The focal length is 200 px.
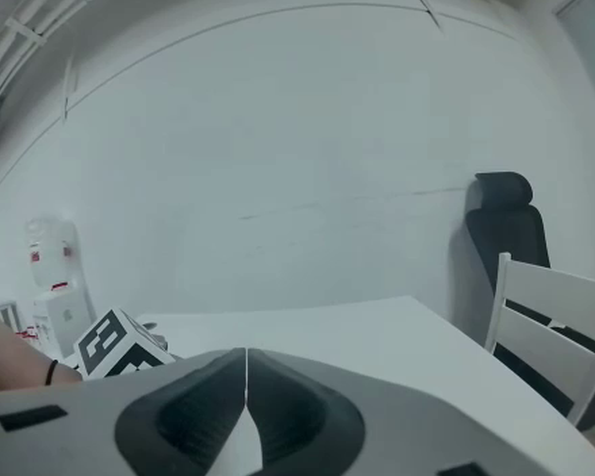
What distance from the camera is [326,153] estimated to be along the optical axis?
80.3 cm

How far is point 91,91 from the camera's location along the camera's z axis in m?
0.738

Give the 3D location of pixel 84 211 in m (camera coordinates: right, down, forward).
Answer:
(-1.210, -0.173, 0.786)

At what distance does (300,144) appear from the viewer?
0.799 metres

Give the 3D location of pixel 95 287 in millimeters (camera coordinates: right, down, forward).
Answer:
(-1158, 287, 810)

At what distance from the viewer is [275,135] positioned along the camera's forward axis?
79.5 centimetres

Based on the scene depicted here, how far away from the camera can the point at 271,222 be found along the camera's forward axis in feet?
2.658

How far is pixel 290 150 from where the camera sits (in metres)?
0.799

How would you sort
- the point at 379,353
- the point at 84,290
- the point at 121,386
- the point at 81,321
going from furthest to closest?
1. the point at 84,290
2. the point at 81,321
3. the point at 379,353
4. the point at 121,386

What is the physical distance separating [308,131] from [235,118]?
1.036 feet

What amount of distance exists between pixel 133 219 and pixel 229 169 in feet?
1.806

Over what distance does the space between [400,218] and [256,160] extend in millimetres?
627

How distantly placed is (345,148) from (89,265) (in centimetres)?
147.8

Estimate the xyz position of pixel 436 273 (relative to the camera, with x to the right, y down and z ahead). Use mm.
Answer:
(600, 145, 829)

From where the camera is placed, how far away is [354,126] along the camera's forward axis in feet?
2.624

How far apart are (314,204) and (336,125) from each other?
0.345 metres

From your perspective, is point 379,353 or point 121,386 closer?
point 121,386

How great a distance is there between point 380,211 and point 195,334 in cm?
78.0

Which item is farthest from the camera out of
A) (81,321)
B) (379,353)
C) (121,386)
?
(81,321)

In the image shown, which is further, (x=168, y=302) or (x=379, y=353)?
(x=168, y=302)

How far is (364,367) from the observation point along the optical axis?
0.311 meters

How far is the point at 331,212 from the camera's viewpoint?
81.3cm

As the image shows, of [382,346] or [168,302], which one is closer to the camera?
[382,346]
